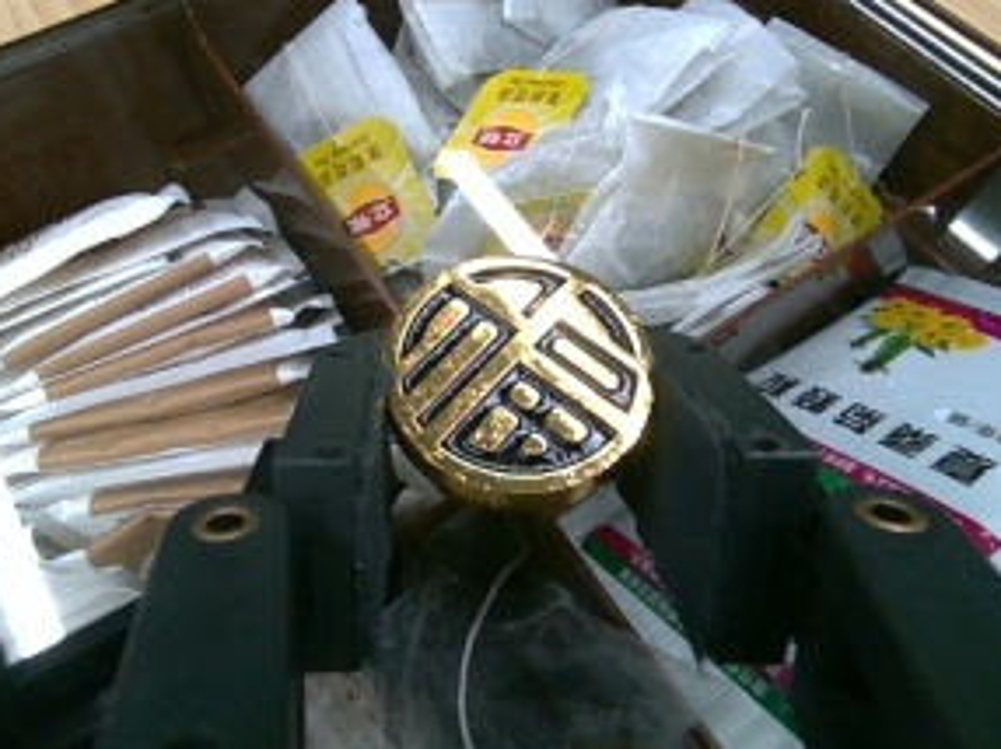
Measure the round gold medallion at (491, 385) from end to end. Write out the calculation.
Actual span ≈ 3.1 cm
Opposite edges: (393, 385), (649, 385)
Apparent span = 649 − 393 = 256 px
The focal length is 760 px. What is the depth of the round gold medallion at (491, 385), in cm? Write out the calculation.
Distance from the camera = focal length × actual span / apparent span = 760 × 3.1 / 256 = 9.2 cm
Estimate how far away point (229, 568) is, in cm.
6.1
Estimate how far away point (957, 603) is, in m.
0.06
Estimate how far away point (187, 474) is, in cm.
11.8
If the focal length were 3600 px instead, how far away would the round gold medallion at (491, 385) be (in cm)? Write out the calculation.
Distance from the camera = focal length × actual span / apparent span = 3600 × 3.1 / 256 = 43.6 cm
